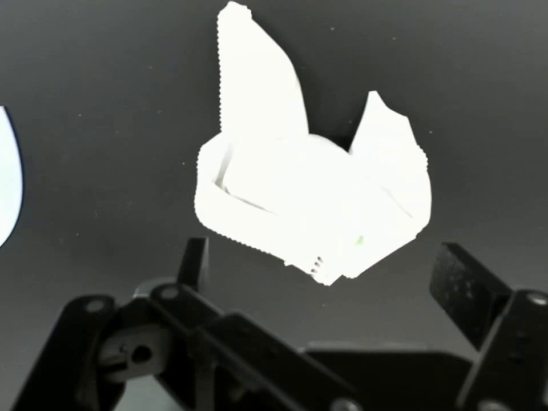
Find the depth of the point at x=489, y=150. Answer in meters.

0.271 m

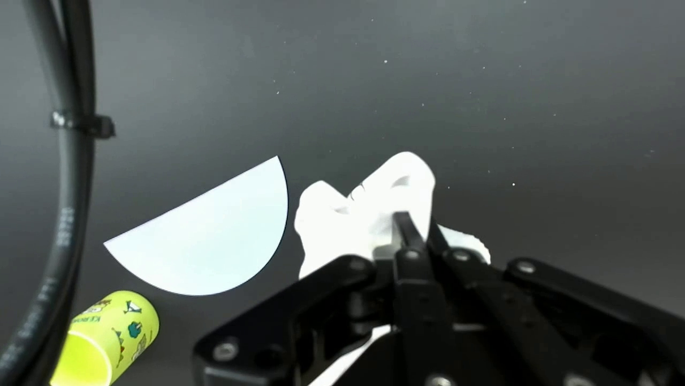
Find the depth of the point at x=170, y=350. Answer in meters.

0.529 m

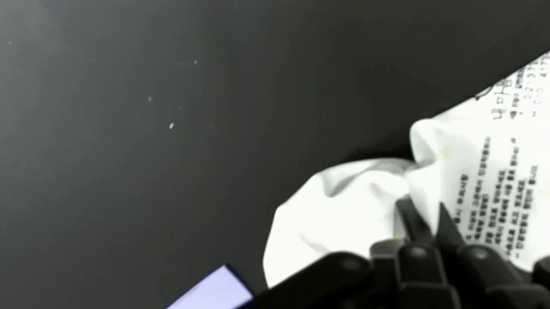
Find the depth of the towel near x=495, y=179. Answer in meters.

0.184 m

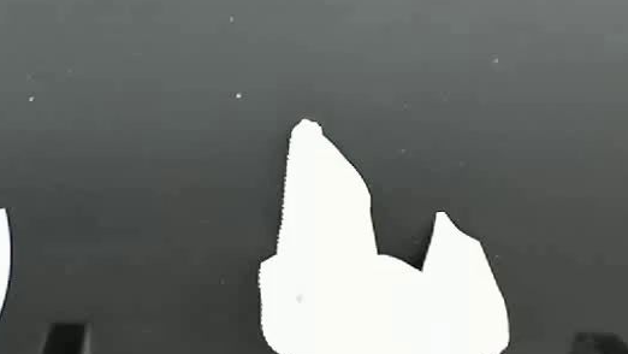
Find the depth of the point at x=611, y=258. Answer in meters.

0.561 m

